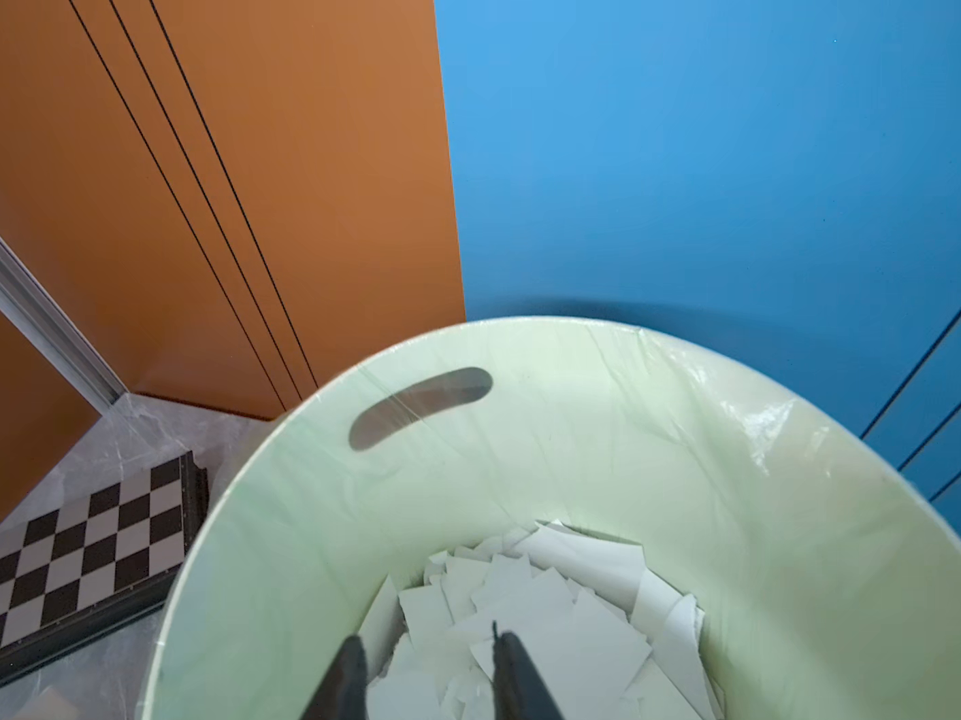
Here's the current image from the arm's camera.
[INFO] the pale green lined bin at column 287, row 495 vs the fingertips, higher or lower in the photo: higher
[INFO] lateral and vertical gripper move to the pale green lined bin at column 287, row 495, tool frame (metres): left: 0.07 / down: 0.05
